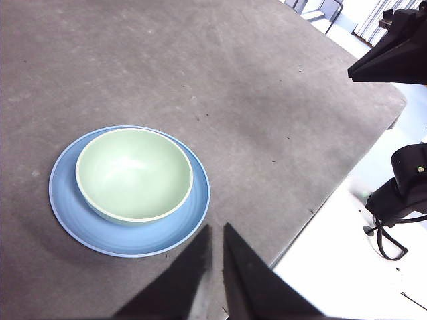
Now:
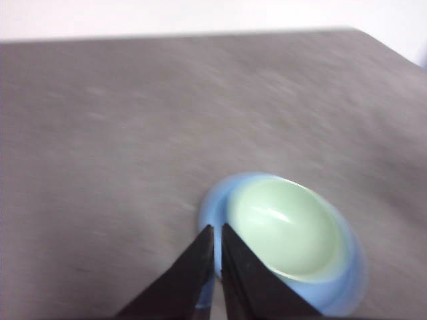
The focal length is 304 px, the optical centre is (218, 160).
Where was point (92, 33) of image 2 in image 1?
out of view
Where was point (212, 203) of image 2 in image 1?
[64, 163]
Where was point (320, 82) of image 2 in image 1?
[183, 19]
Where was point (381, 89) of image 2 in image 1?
[242, 23]
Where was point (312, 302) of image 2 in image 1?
[170, 235]
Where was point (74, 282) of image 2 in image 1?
out of view
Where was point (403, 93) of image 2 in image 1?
[262, 26]
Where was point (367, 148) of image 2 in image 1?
[227, 85]
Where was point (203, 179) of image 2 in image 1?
[53, 139]
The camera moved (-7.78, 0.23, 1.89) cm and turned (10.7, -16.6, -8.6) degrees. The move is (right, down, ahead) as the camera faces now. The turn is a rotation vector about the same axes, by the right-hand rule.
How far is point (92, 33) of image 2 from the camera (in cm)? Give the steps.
In image 1: out of view, so can't triangulate
Depth by eye ~ 68.6 cm
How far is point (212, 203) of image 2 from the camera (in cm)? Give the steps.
In image 1: (64, 163)
Lens distortion: small
Without the rotation = (64, 163) rotated by (-10.7, 16.6, 8.6) degrees = (159, 203)
Disparity in x = 159 - 212 = -53 px
Pixels from centre = 159 - 218 = -59 px
Depth = (focal length * move right - pixels from centre * move ahead) / disparity = (304 * (-7.78) - (-59) * 1.89) / (-53) = (-2365.12 - (-111.51)) / (-53) = -2253.61 / (-53) = 42.5 cm
